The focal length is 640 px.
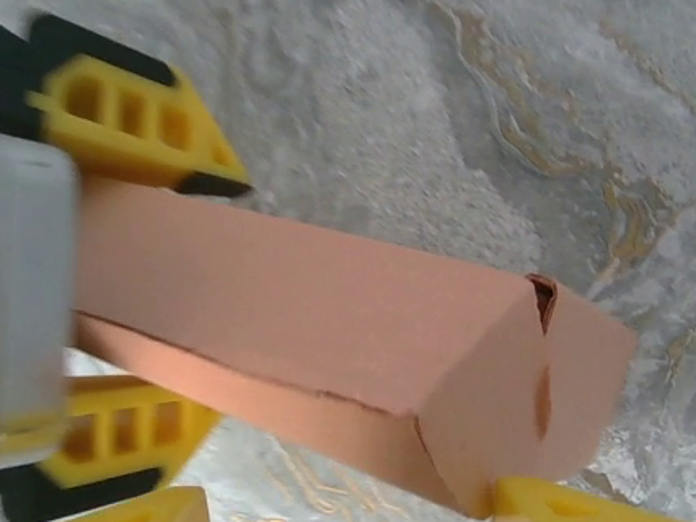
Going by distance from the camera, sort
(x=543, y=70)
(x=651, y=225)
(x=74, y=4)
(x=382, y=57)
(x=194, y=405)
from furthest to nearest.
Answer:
(x=74, y=4) > (x=382, y=57) > (x=543, y=70) > (x=651, y=225) > (x=194, y=405)

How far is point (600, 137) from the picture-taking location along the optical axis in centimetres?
23.0

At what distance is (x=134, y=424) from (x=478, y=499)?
88 mm

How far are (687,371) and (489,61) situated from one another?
135 mm

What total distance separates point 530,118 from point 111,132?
158 mm

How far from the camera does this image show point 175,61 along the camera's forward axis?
0.307 meters

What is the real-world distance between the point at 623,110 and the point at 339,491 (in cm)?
17.2

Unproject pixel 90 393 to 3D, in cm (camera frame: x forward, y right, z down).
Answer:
(14.1, -5.8, 3.0)

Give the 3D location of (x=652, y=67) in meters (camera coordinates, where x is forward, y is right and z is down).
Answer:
(0.230, 0.110, -0.070)

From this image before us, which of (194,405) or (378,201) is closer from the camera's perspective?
(194,405)

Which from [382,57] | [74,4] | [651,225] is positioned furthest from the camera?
[74,4]

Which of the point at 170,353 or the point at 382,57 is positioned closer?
the point at 170,353

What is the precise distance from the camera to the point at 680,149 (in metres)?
0.220

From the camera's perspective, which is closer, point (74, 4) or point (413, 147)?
point (413, 147)

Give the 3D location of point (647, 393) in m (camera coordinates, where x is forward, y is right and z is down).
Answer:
(0.205, 0.097, 0.043)

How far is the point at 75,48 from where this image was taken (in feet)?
0.458

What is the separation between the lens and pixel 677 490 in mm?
196

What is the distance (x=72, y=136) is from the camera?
0.446 feet

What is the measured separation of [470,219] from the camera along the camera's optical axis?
0.239 metres

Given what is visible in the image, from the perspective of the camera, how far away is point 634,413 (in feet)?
0.673

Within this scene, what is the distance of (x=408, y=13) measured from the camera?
0.270 m

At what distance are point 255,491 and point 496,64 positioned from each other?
0.190 meters

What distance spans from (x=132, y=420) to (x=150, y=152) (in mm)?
64
